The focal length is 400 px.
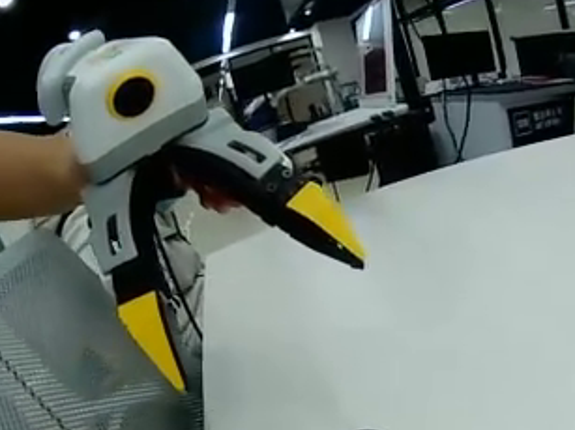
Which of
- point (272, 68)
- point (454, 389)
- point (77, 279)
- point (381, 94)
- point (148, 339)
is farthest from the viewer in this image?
point (272, 68)

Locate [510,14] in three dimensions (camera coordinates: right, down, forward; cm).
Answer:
(197.4, -211.4, 307.9)

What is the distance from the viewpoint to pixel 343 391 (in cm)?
23.8

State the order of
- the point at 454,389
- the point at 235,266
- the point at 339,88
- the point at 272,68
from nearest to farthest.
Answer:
the point at 454,389, the point at 235,266, the point at 272,68, the point at 339,88

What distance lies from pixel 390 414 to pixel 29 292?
0.861ft

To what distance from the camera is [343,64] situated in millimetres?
4648

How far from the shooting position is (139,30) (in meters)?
3.99

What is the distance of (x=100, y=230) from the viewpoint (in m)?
0.20

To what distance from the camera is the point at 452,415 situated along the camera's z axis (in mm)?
185

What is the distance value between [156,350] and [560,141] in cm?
81.7

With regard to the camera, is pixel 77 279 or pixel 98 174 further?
pixel 77 279

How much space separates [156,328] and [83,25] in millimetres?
4409

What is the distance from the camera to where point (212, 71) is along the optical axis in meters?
4.79

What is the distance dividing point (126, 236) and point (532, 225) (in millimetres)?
384

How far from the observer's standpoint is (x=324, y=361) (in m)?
0.28

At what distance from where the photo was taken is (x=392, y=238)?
44.7 cm

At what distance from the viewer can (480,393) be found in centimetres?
19.2

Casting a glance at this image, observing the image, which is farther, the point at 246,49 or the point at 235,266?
the point at 246,49

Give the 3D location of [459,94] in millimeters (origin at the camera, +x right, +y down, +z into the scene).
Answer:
(971, -767, 2141)

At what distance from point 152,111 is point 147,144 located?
0.83 inches

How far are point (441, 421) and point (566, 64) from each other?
8.708 ft

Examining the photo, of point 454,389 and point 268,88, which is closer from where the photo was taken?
point 454,389

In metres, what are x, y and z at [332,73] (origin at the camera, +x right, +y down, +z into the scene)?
(0.416, -1.515, 4.016)
